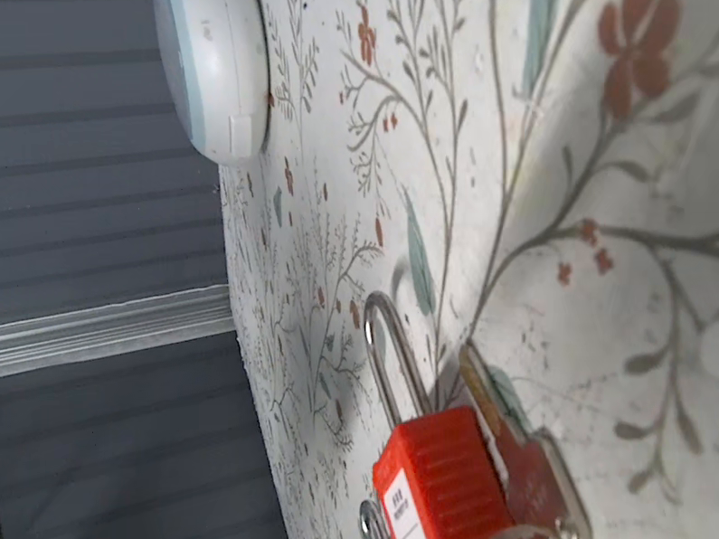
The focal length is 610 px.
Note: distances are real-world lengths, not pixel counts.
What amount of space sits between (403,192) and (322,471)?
10.33 inches

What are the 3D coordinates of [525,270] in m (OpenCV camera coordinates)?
(0.032, 0.001, 0.112)

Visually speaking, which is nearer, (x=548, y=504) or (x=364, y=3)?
(x=548, y=504)

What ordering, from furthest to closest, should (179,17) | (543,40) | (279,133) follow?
(279,133), (179,17), (543,40)

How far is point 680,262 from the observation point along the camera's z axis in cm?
7.5

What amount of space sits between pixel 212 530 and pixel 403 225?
0.677 metres

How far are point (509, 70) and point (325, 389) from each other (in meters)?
0.242

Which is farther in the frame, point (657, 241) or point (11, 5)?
point (11, 5)

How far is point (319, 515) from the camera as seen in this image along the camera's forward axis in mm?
432

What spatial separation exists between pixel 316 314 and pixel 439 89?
18.9 centimetres

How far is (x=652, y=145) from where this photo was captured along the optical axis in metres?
0.078

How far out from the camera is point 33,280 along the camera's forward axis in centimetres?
77.1

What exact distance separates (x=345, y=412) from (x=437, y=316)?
0.143m

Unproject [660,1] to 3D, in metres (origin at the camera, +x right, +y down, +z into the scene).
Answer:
(0.037, -0.030, 0.074)

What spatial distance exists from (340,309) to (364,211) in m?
0.066

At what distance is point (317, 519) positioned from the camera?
1.425 feet

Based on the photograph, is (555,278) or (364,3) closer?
(555,278)

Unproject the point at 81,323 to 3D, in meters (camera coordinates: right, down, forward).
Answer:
(-0.355, 0.072, 0.838)

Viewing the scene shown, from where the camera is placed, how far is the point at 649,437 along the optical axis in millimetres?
84

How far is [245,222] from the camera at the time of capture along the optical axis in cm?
51.3

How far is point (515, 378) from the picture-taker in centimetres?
12.2

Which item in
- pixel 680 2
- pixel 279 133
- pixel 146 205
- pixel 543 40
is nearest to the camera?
pixel 680 2

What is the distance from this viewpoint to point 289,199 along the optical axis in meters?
0.323
